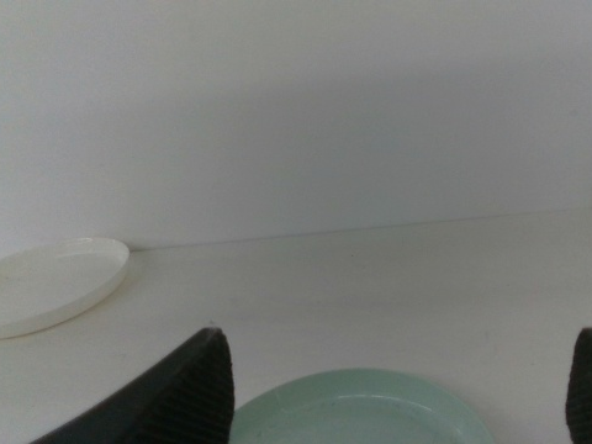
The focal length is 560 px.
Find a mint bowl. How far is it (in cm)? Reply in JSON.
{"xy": [360, 407], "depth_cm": 38.2}
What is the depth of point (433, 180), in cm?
63.9
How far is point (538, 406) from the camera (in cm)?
36.8
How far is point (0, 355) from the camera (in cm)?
50.0
